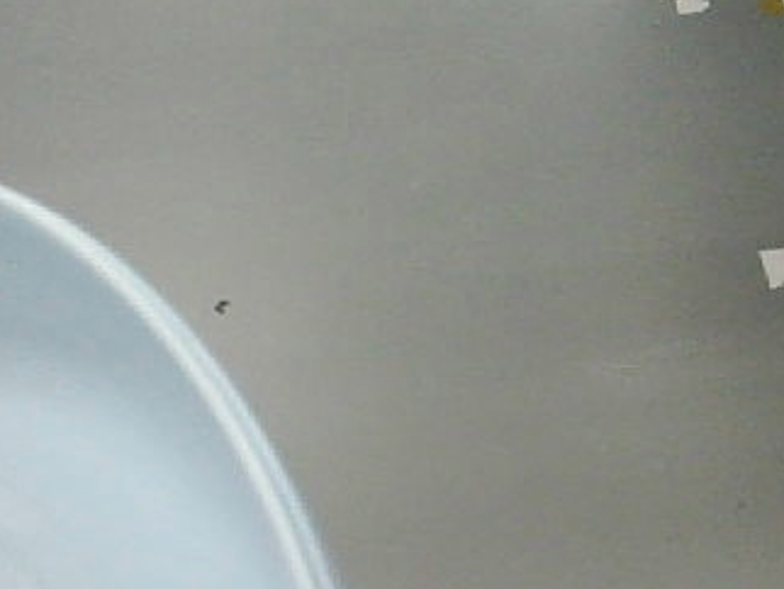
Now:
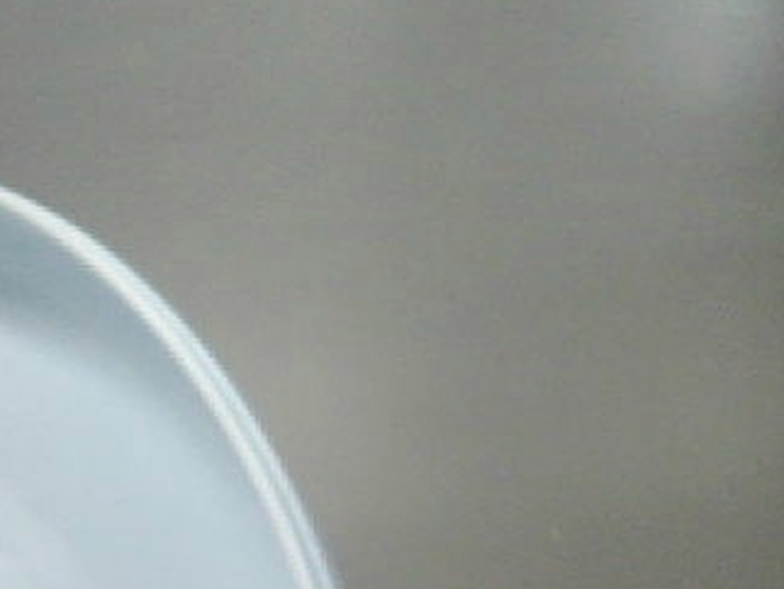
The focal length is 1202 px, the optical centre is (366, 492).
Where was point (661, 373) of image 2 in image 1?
[600, 328]
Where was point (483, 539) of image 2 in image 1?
[431, 486]
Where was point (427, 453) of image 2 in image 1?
[377, 409]
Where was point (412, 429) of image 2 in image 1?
[362, 386]
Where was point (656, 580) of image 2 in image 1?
[597, 520]
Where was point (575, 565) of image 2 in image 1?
[521, 509]
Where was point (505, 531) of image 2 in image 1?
[453, 479]
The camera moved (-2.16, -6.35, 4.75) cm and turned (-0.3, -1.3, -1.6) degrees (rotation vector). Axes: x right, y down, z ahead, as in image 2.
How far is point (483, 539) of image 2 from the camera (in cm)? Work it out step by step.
Match in image 1: (431, 486)
Lens distortion: small
With the camera's turn undone = (431, 486) rotated by (0.3, 1.3, 1.6) degrees = (459, 482)
Parallax in y = 482 - 539 = -57 px
Pixels from centre = 482 - 492 = -10 px
Depth = (focal length * move down - pixels from centre * move ahead) / parallax = (1202 * (-6.35) - (-10) * 4.75) / (-57) = (-7632.7 - (-47.5)) / (-57) = -7585.2 / (-57) = 133.1 cm
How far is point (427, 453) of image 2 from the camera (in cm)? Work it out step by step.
Match in image 1: (377, 409)
Lens distortion: small
With the camera's turn undone = (377, 409) rotated by (0.3, 1.3, 1.6) degrees = (407, 403)
Parallax in y = 403 - 453 = -50 px
Pixels from centre = 403 - 492 = -89 px
Depth = (focal length * move down - pixels from centre * move ahead) / parallax = (1202 * (-6.35) - (-89) * 4.75) / (-50) = (-7632.7 - (-422.75)) / (-50) = -7209.95 / (-50) = 144.2 cm
